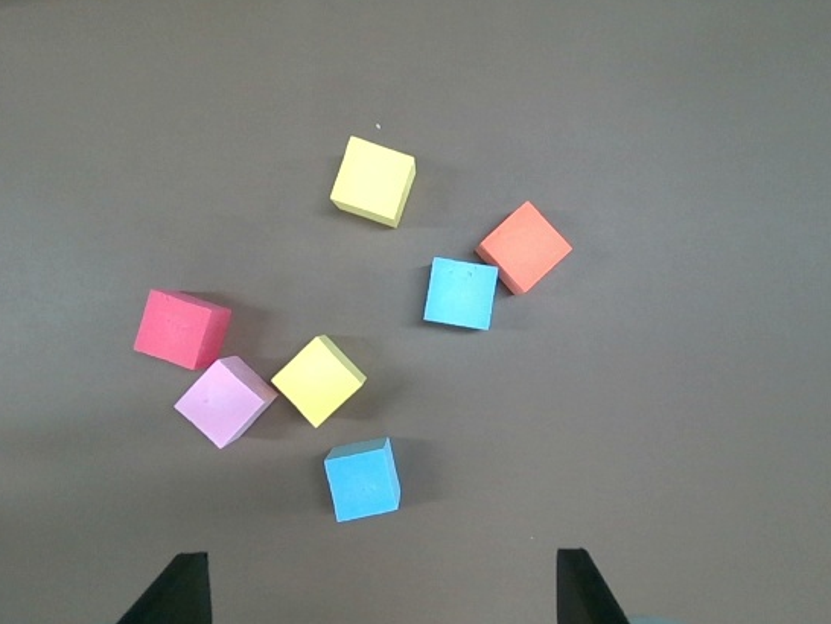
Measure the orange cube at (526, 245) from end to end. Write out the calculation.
Real size ≈ 6.4 cm
Edges: (498, 271), (550, 224)
Apparent size = √((550 - 498)² + (271 - 224)²) = 70 px
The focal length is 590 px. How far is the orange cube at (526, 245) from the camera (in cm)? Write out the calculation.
Depth = focal length · real size / apparent size = 590 · 6.4 / 70 = 53.9 cm
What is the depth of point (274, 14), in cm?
59.0
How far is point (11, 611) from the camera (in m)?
0.62
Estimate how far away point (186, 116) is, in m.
0.60
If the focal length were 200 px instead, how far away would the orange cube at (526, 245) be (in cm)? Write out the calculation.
Depth = focal length · real size / apparent size = 200 · 6.4 / 70 = 18.3 cm
